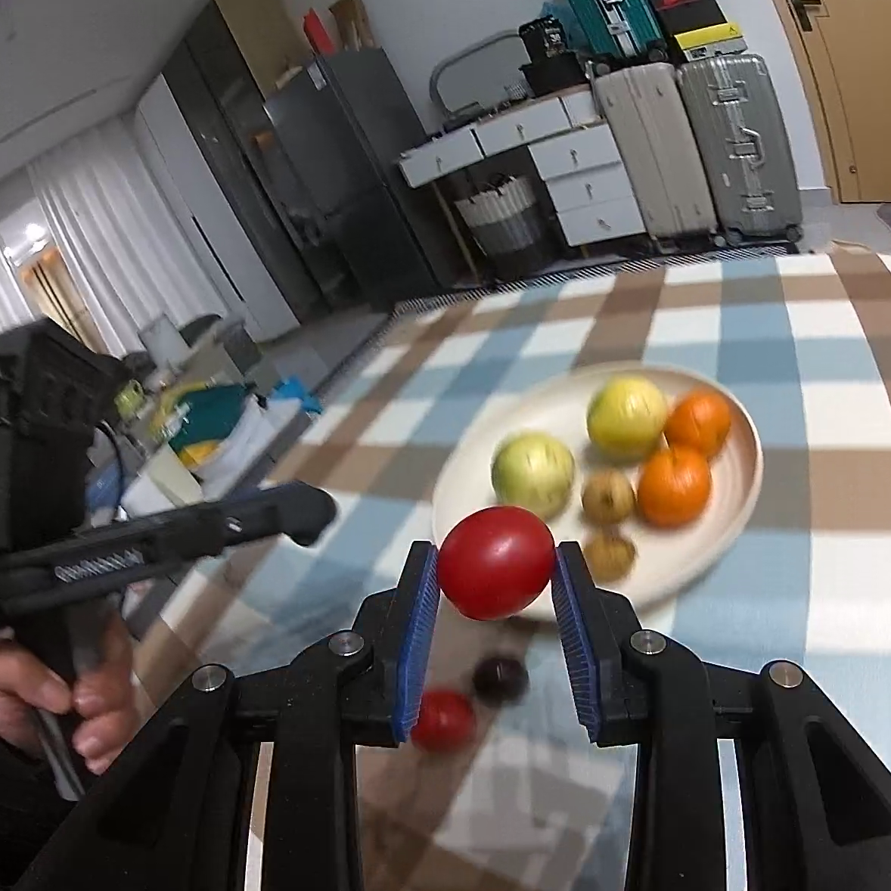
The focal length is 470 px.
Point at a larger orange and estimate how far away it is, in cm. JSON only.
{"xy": [675, 480], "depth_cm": 22.2}
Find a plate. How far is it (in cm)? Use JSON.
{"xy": [671, 559], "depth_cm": 22.2}
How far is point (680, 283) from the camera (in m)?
0.460
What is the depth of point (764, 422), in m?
0.267
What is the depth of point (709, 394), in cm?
24.8
